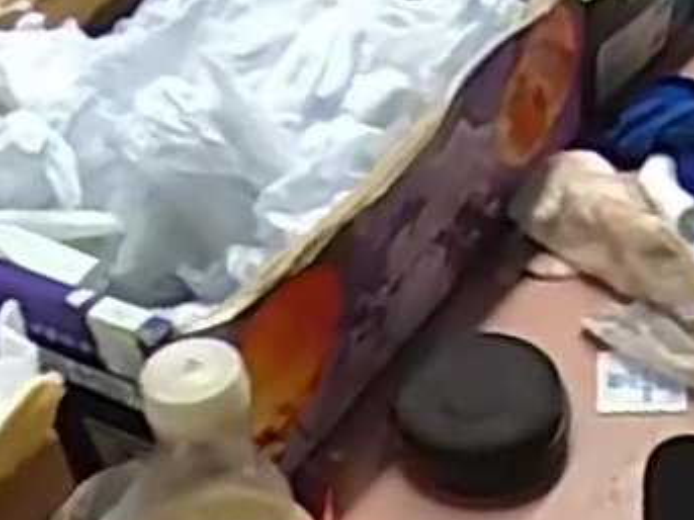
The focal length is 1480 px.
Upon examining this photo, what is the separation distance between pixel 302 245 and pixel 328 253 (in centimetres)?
2.6

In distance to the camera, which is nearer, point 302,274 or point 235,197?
point 302,274

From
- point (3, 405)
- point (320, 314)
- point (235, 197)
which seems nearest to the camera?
point (3, 405)

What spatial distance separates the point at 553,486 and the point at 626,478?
1.48 inches

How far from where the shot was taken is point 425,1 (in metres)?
0.86

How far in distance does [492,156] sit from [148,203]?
0.659 feet

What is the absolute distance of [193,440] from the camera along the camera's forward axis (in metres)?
0.57

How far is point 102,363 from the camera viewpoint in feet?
2.26

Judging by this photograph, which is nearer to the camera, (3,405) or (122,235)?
(3,405)

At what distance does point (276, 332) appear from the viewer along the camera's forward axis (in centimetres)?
69.9

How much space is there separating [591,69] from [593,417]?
0.30 metres

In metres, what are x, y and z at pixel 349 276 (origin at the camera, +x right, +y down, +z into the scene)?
(0.001, 0.008, 0.744)

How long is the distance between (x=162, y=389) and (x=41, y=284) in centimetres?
14.2

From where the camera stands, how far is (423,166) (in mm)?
782

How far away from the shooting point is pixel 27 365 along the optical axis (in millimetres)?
643

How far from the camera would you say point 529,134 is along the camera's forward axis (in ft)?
2.92

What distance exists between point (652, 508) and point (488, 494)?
9.2 cm

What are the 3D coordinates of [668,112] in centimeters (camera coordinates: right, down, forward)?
(20.4, -9.4, 92.8)

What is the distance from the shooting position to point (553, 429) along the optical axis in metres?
0.75

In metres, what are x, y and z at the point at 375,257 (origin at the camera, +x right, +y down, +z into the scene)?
(0.015, -0.001, 0.760)

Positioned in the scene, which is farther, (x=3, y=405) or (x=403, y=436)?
(x=403, y=436)

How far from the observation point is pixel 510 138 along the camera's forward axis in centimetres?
87.9

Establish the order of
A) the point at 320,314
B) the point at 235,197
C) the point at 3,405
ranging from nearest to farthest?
the point at 3,405 < the point at 320,314 < the point at 235,197
